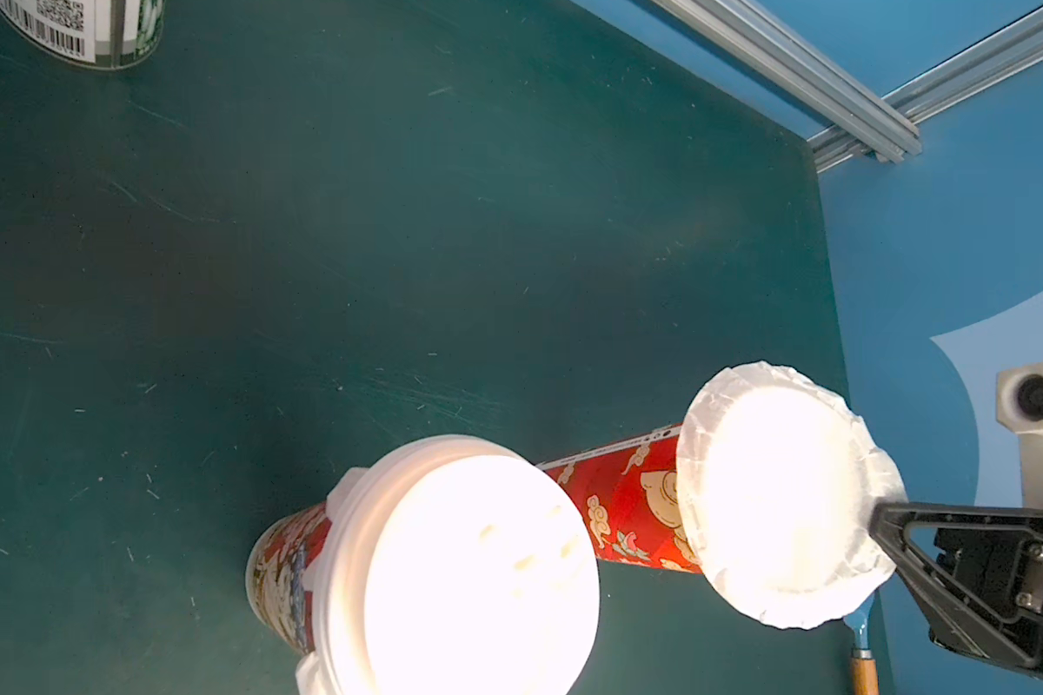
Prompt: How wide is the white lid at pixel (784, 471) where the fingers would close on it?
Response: Roughly 114mm

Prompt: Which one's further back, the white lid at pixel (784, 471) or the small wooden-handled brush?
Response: The small wooden-handled brush

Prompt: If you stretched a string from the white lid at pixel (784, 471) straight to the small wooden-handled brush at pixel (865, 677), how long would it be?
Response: Roughly 445mm

